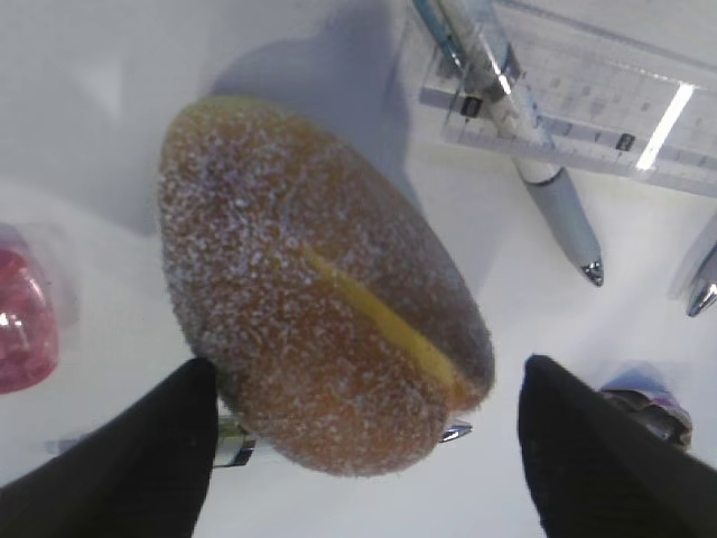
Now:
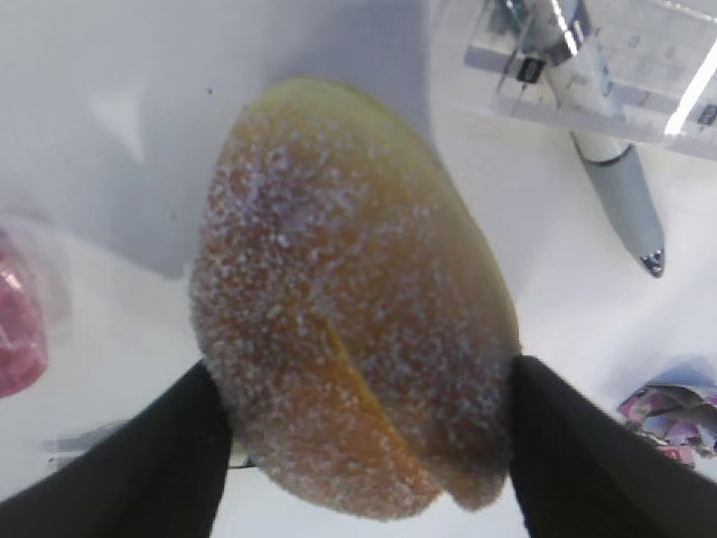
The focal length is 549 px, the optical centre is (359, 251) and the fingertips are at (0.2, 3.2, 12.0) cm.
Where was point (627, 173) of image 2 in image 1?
[562, 191]
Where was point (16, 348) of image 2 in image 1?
[31, 347]
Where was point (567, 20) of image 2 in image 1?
[499, 66]
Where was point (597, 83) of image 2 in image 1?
[528, 117]
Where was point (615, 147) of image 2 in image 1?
[549, 169]
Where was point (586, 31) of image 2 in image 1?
[516, 75]
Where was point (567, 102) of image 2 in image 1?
[504, 132]
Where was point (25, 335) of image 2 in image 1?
[40, 335]
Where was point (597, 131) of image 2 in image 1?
[531, 156]
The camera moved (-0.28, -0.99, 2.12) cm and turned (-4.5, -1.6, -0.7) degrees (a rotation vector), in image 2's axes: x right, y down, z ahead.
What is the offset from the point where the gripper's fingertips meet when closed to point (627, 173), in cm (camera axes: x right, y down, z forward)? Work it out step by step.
Same point in image 1: (562, 191)
Lens distortion: small
Without the rotation = (562, 191) rotated by (4.5, 1.6, 0.7) degrees = (583, 149)
Parallax in x = 583 - 627 = -44 px
Pixels from centre = 583 - 359 = 224 px
Depth = (focal length × move right - pixels from centre × move ahead) / parallax = (549 × (-0.28) - 224 × 2.12) / (-44) = (-153.72 - 474.88) / (-44) = -628.6 / (-44) = 14.3 cm
Right of the camera = (x - centre x) × depth / focal length = (627 - 359) × 14.3 / 549 = 7.0 cm
Down from the camera = (y - centre y) × depth / focal length = (173 - 251) × 14.3 / 549 = -2.0 cm
From the fingertips = (right, down, depth) - fingertips = (7.0, -2.0, 14.3) - (0.2, 3.2, 12.0) = (6.8, -5.2, 2.3) cm
Would closing now pinch that exact spot? no
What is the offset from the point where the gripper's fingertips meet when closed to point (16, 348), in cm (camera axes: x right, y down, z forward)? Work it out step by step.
Same point in image 1: (31, 347)
Lens distortion: small
Without the rotation = (31, 347) rotated by (4.5, 1.6, 0.7) degrees = (54, 298)
Parallax in y = 298 - 348 = -50 px
Pixels from centre = 298 - 251 = 47 px
Depth = (focal length × move down - pixels from centre × move ahead) / parallax = (549 × (-0.99) - 47 × 2.12) / (-50) = (-543.51 - 99.64) / (-50) = -643.15 / (-50) = 12.9 cm
Right of the camera = (x - centre x) × depth / focal length = (16 - 359) × 12.9 / 549 = -8.1 cm
Down from the camera = (y - centre y) × depth / focal length = (348 - 251) × 12.9 / 549 = 2.3 cm
From the fingertips = (right, down, depth) - fingertips = (-8.1, 2.3, 12.9) - (0.2, 3.2, 12.0) = (-8.3, -0.9, 0.9) cm
Would closing now pinch that exact spot? no
